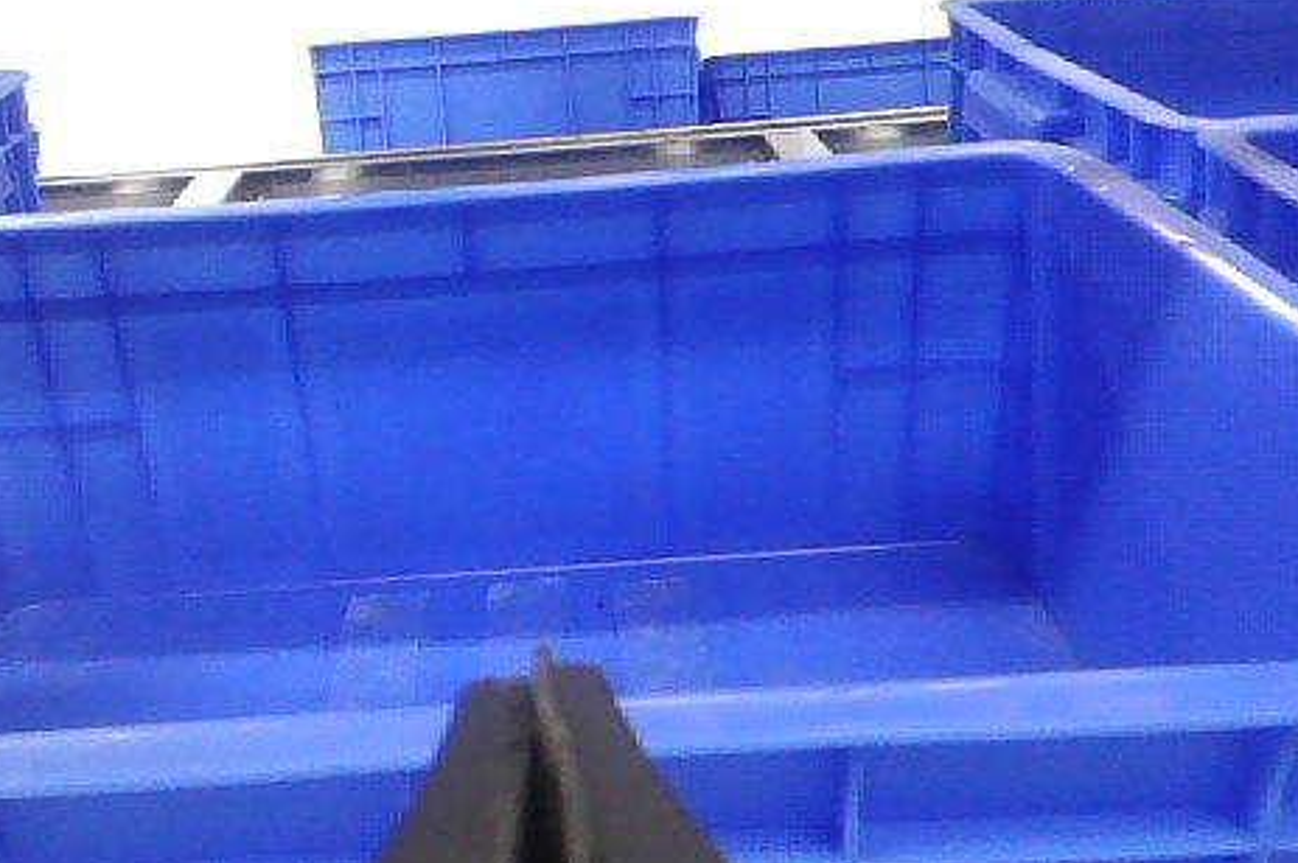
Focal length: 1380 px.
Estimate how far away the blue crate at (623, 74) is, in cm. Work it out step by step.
Physical size ~ 42.8 cm
Edges: (318, 99), (695, 70)
Size in pixels = sqrt((695 - 318)**2 + (99 - 70)**2) = 378 px
Depth = focal length * physical size / size in pixels = 1380 * 42.8 / 378 = 156.3 cm
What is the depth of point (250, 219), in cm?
49.9
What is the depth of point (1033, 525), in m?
0.52
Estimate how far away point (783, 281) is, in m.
0.51
